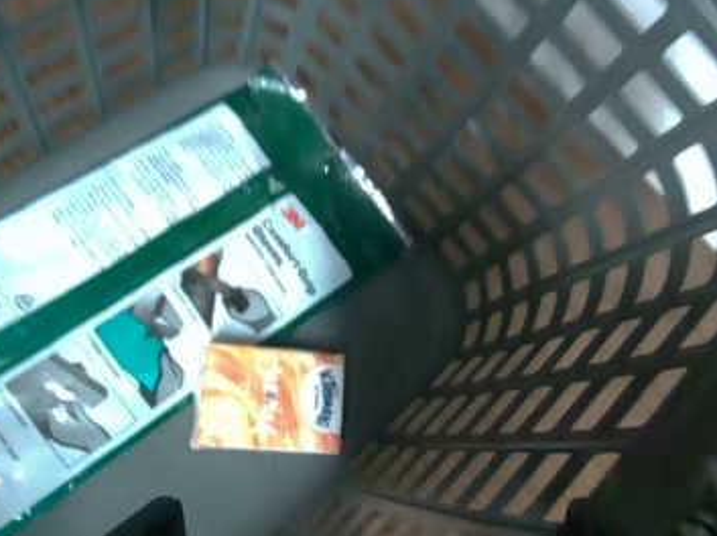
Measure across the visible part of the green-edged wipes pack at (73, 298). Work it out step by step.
Real size ≈ 13.2 cm
Opposite edges: (12, 213), (162, 421)
Size in the image = √((162 − 12)² + (421 − 213)²) = 256 px
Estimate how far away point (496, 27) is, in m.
0.276
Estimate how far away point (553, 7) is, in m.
0.253
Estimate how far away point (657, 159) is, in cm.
25.8
